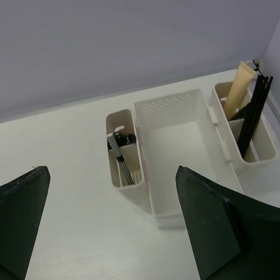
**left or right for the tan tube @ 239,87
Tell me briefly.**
From the hand's current position, the tan tube @ 239,87 is to the right.

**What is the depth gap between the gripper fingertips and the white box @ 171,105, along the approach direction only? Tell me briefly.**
The along-axis distance from the fingertips to the white box @ 171,105 works out to 23.9 cm.

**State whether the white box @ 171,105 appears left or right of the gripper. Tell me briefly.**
Aligning the TCP with the white box @ 171,105 requires a shift to the right.

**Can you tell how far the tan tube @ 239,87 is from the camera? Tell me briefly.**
Relative to the camera, the tan tube @ 239,87 sits at a depth of 31.3 cm.

